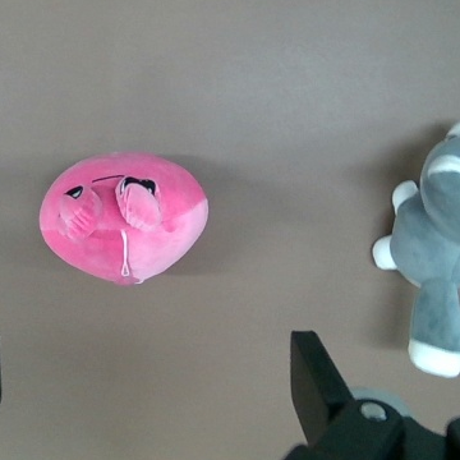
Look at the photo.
[INFO] side shift to align with the pink toy near (122, 216) (inches; count right as positive): -1.6
